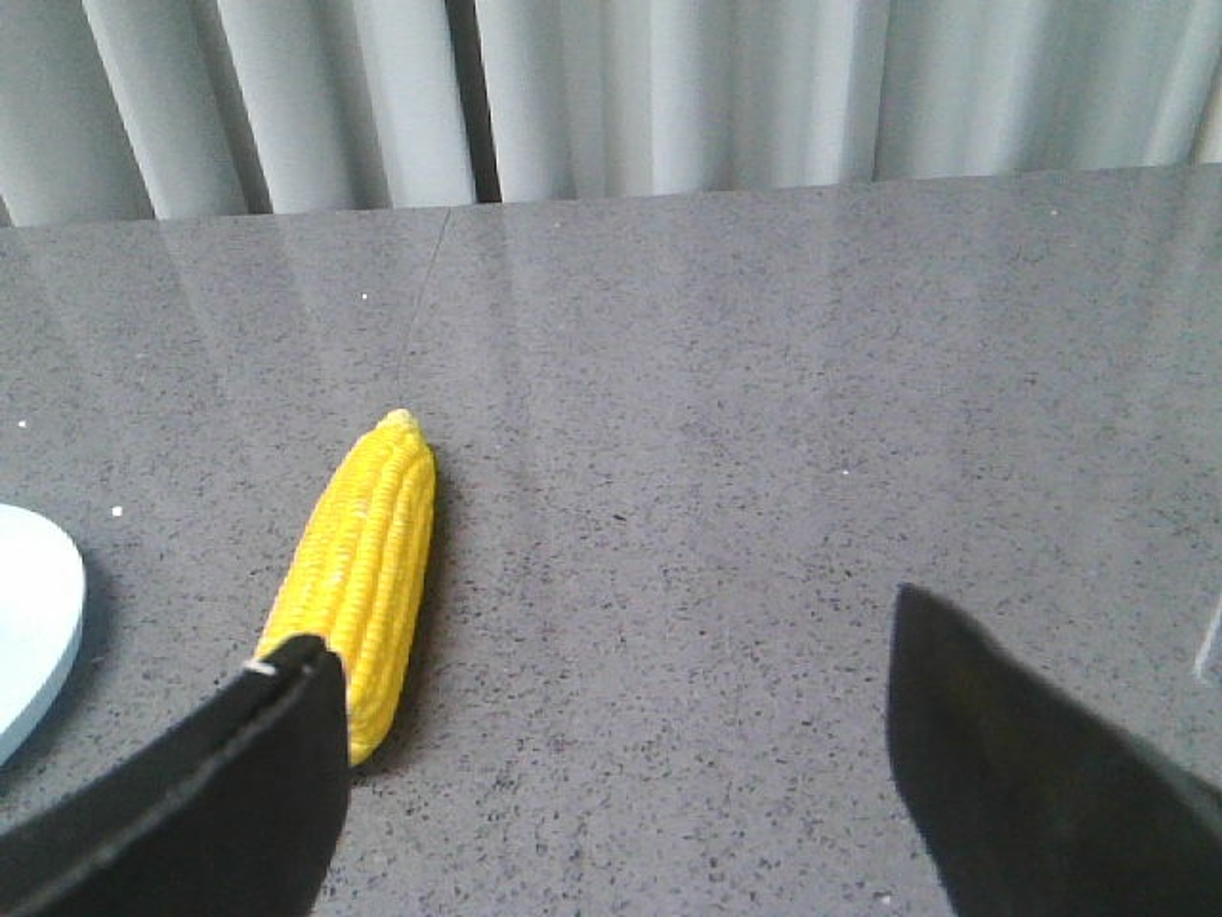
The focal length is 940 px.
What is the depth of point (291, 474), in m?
0.45
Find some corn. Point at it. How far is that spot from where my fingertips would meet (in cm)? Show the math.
Where the fingertips would meet: pixel (629, 694), depth ≈ 11.7 cm
Corn: pixel (354, 583), depth ≈ 32.3 cm
Ahead = object depth − fingertip depth = 32.3 − 11.7 = 20.6 cm
Right of the fingertips ≈ -8.9 cm
Down from the fingertips ≈ 1.8 cm
Straight-line distance = √(ahead² + right² + down²) = √(20.6² + (-8.9)² + 1.8²) = 22.5 cm
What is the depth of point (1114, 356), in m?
0.49
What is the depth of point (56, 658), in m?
0.34
